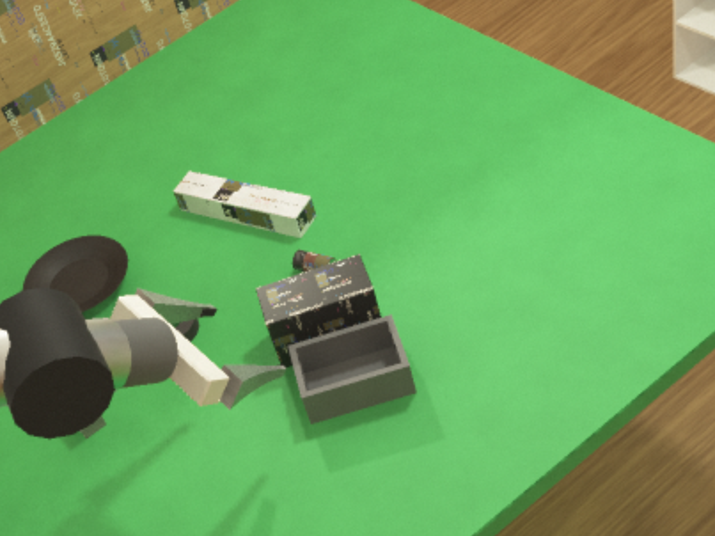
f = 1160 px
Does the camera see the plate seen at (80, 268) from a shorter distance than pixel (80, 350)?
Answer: no
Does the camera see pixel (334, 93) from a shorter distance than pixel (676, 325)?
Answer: no
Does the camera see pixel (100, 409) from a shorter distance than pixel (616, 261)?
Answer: yes
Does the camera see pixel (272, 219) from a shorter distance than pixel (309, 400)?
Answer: no
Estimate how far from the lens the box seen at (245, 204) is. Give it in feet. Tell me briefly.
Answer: Maybe 5.0ft.
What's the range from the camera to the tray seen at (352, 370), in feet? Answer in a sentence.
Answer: It's roughly 4.4ft from the lens.
